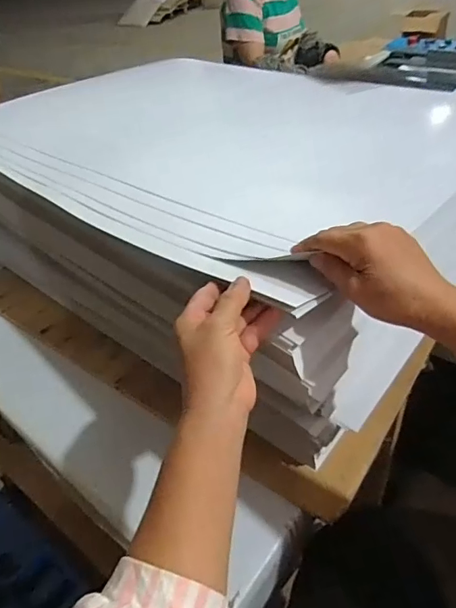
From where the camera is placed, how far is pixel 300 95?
2.825 feet

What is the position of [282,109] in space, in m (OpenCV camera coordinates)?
(0.106, -0.381, 0.881)

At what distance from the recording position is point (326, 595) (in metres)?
0.50

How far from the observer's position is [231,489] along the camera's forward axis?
1.164 ft

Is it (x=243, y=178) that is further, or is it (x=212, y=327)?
(x=243, y=178)

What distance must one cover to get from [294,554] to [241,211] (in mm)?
651

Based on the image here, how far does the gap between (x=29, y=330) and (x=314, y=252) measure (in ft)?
1.96

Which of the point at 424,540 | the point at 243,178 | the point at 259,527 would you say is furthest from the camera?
the point at 424,540

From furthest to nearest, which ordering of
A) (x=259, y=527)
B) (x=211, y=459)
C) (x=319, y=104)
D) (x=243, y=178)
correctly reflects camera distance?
(x=243, y=178), (x=319, y=104), (x=259, y=527), (x=211, y=459)

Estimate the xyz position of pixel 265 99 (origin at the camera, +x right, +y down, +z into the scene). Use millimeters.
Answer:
(74, -403, 890)

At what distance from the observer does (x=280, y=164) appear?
921 millimetres

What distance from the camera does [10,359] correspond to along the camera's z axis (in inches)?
30.45

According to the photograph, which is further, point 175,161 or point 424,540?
point 424,540

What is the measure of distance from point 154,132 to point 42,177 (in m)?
0.35

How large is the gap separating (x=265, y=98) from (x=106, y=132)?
1.101 feet

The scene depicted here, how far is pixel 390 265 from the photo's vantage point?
1.135 feet

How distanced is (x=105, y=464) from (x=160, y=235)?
0.31 metres

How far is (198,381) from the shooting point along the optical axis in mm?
355

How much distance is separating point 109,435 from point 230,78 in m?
0.70

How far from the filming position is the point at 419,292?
0.34 metres

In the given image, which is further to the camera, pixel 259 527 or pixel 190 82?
pixel 190 82

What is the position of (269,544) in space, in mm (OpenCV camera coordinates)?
(46, 264, 532)

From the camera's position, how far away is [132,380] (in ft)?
2.31
